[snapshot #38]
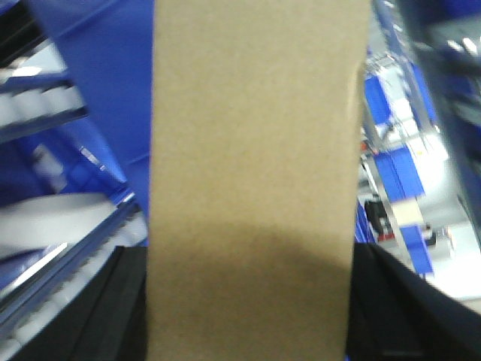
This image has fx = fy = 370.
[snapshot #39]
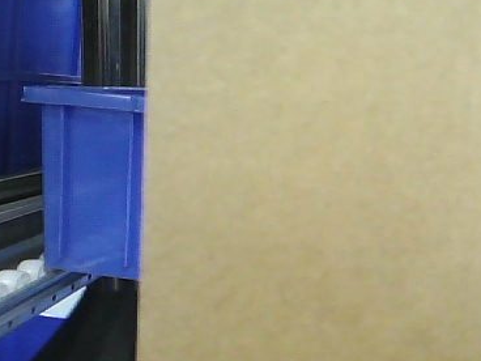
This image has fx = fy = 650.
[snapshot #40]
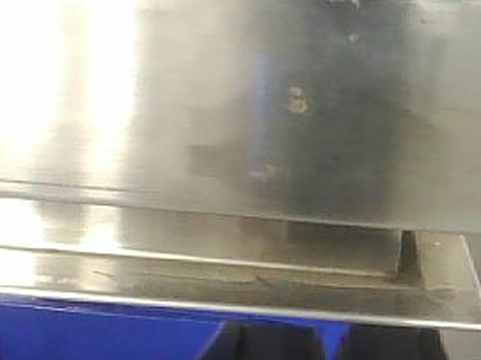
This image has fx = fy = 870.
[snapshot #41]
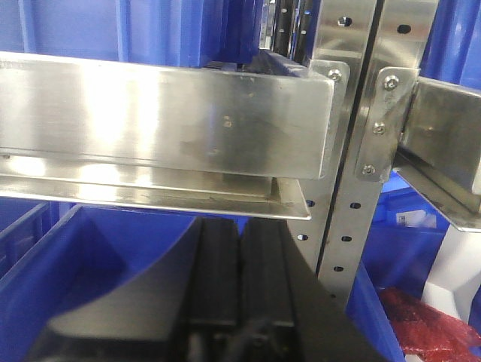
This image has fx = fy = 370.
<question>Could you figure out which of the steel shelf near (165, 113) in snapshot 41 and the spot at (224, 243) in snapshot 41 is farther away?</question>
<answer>The steel shelf near (165, 113) in snapshot 41.</answer>
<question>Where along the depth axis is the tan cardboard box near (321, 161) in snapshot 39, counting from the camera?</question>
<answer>8.2 centimeters.</answer>
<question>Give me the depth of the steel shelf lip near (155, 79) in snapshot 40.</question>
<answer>24.5 centimeters.</answer>
